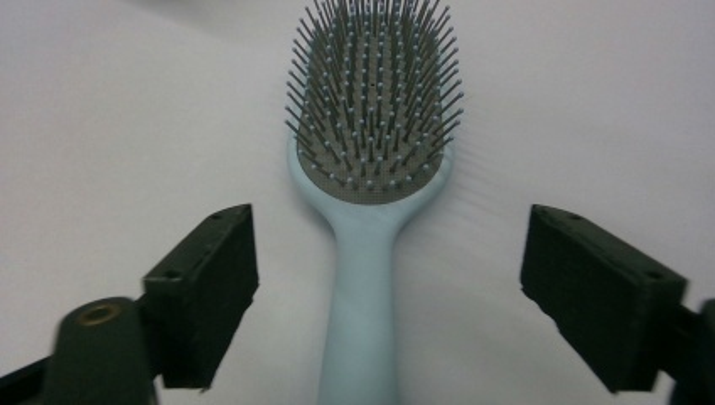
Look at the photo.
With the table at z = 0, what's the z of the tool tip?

Around 4.5 cm.

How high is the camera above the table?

Around 15.0 cm.

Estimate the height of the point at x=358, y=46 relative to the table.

Around 3.1 cm.

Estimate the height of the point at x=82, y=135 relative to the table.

Around 0.0 cm.

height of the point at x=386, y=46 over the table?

Around 3.1 cm.

